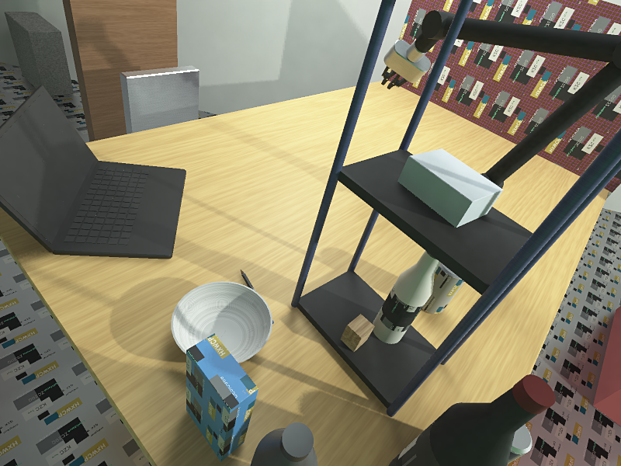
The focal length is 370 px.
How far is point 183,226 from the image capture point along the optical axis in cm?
82.0

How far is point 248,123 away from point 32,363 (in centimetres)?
110.3

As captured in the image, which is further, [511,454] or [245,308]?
[245,308]

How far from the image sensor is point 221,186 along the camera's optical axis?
0.959m

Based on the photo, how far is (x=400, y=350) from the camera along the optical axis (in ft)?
2.243

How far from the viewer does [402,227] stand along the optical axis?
469 millimetres

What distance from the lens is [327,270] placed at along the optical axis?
816mm

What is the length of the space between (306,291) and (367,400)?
0.781ft

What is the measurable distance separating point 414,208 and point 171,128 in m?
0.884

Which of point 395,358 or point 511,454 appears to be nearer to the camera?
point 511,454

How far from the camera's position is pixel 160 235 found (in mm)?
769

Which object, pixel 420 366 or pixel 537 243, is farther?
pixel 420 366

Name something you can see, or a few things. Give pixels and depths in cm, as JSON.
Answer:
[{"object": "block", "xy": [357, 332], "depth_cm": 63.6}, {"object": "bottle", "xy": [478, 429], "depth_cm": 38.2}, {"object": "laptop", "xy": [83, 189], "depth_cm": 81.9}, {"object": "bowl", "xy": [223, 318], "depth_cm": 66.5}]

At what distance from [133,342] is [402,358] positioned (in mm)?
465

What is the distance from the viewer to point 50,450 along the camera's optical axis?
1.095 m

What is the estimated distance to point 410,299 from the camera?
0.606 meters

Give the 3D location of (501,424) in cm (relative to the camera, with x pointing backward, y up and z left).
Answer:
(-36.5, -18.9, -18.8)

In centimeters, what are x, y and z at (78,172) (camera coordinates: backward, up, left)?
(-81.6, 13.5, 51.4)
